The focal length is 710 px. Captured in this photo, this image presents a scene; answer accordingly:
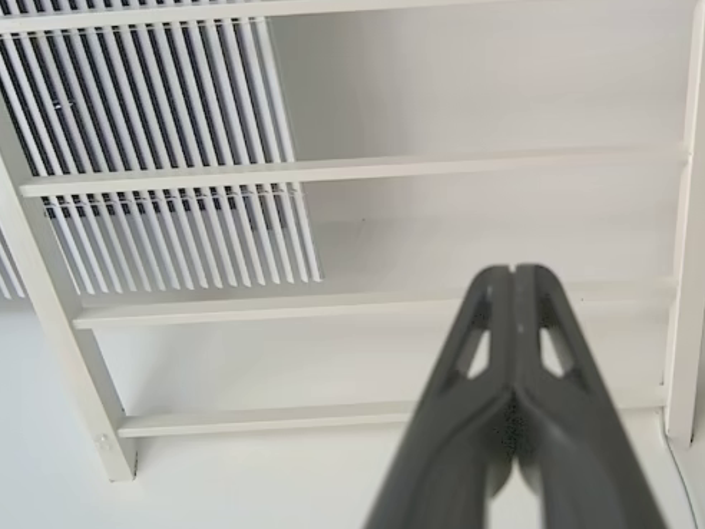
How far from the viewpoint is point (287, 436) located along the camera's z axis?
3.655 ft

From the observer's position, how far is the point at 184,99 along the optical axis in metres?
0.88

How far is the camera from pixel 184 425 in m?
1.10

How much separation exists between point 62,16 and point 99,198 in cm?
23.5

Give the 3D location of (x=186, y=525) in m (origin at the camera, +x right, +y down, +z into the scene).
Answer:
(-0.235, 0.381, 1.112)

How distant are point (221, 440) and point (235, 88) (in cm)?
55.2

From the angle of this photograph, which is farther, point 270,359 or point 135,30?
point 270,359

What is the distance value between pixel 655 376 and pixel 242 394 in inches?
24.38

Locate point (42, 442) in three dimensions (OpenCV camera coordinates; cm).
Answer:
(-46.6, 27.1, 119.7)

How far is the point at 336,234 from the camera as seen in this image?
3.789 feet

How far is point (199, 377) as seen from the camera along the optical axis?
1145 mm

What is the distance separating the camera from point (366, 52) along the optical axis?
3.339ft

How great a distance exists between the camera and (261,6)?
0.78 m

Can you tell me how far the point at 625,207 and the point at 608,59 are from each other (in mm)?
234

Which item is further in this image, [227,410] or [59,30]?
[227,410]

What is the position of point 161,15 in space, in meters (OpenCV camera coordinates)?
(-0.205, -0.273, 0.805)

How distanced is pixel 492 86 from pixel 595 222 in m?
0.27

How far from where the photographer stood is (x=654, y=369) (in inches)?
38.94

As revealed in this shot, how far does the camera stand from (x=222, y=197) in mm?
953

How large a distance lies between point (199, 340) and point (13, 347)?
320 mm

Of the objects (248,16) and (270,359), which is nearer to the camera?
(248,16)
